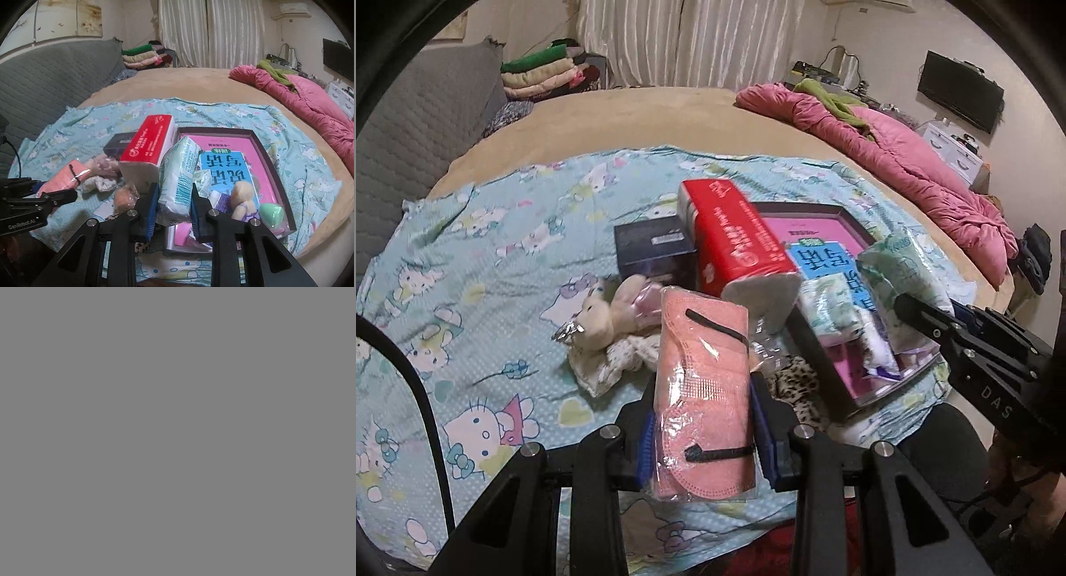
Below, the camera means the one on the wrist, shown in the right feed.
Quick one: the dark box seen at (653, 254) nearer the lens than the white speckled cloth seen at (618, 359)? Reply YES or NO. NO
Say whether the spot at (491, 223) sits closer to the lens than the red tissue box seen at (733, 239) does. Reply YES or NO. NO
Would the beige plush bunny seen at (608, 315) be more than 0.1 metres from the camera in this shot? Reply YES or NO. YES
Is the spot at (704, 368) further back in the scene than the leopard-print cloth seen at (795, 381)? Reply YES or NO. NO
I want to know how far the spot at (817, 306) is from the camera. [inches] Somewhere near 10.4 inches.
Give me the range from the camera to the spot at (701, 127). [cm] Around 69.4 centimetres.
